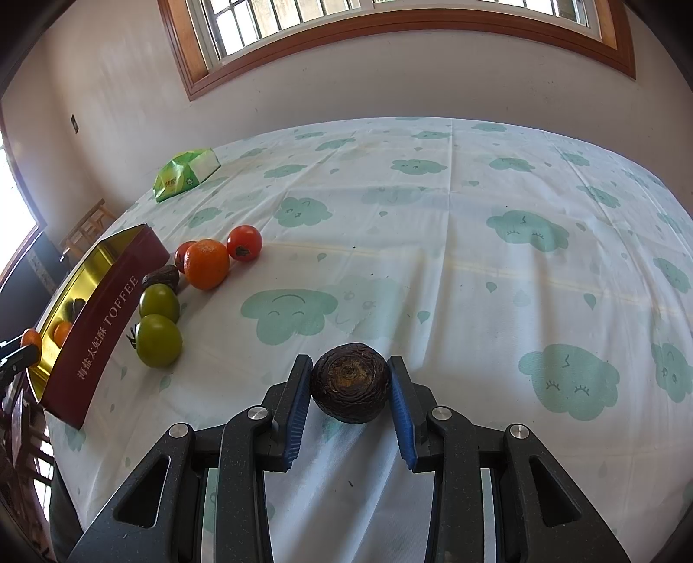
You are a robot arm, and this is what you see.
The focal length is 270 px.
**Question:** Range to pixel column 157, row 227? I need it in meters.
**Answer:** 0.350

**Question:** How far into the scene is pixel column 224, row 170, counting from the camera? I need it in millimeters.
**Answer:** 438

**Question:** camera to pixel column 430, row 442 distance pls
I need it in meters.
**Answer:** 0.070

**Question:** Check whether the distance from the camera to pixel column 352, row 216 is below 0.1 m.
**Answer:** no

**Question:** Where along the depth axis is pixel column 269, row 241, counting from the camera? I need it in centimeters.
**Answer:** 22.9

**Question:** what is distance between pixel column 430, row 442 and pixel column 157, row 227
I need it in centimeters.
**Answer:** 46.9

